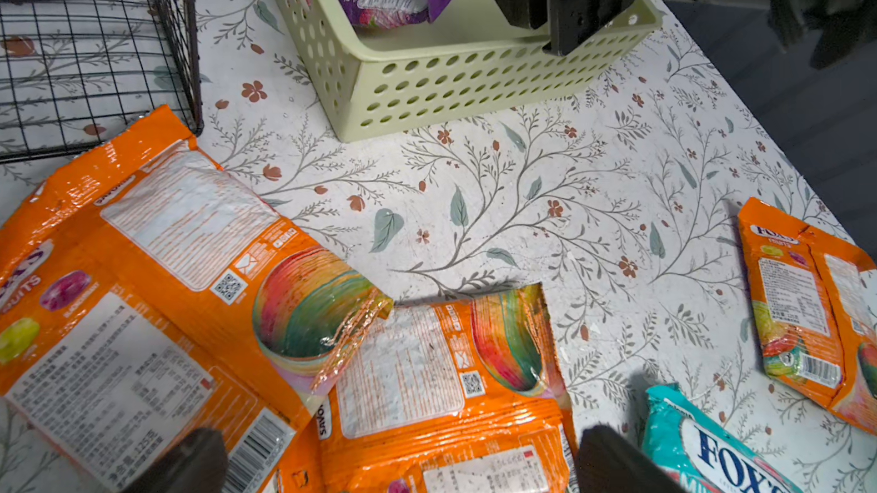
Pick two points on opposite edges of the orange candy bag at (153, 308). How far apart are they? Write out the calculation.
True span ≈ 15.2 cm
Edges: (19, 206), (306, 425)
Apparent span = sqrt((306 - 19)^2 + (425 - 206)^2) = 361 px
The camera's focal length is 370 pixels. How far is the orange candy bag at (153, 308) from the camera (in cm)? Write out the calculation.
Distance = focal length * true span / apparent span = 370 * 15.2 / 361 = 15.6 cm
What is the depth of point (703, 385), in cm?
28.4
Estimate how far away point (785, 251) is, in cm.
35.5
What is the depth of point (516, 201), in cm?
29.4
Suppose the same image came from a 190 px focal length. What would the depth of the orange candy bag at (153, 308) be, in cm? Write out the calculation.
Distance = focal length * true span / apparent span = 190 * 15.2 / 361 = 8.0 cm
